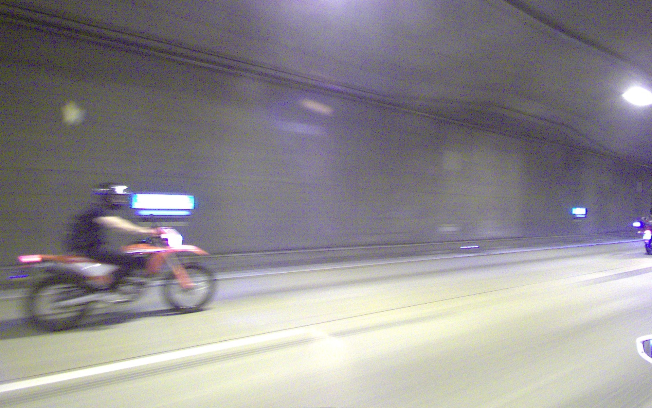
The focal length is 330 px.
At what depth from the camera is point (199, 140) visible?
27.2 feet

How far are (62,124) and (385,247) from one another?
9.00 m

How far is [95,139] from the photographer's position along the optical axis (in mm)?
7189

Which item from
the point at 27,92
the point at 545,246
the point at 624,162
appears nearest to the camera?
the point at 27,92

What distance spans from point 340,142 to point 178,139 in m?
4.68

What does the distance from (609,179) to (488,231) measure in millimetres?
13153

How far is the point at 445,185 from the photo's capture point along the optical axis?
13.1m

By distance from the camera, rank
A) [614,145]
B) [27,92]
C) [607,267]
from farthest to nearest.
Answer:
[614,145] → [607,267] → [27,92]

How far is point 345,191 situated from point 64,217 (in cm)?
711

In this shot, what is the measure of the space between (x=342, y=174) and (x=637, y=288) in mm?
7359

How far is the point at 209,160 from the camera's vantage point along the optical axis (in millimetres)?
8446

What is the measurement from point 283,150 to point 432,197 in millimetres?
6237

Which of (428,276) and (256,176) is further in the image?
(256,176)

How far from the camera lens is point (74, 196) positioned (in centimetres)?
705

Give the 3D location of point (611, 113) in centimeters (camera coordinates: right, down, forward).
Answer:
(1318, -418, 1555)

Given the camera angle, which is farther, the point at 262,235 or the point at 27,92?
the point at 262,235

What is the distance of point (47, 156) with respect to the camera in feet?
22.4

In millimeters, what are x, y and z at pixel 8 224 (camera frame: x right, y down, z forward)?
(-6265, 345, 6543)

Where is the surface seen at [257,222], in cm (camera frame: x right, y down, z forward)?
(-195, 42, 919)

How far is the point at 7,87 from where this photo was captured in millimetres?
6448

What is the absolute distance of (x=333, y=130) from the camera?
10.3m

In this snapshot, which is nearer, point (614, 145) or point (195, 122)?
point (195, 122)

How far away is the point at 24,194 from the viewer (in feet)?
21.8
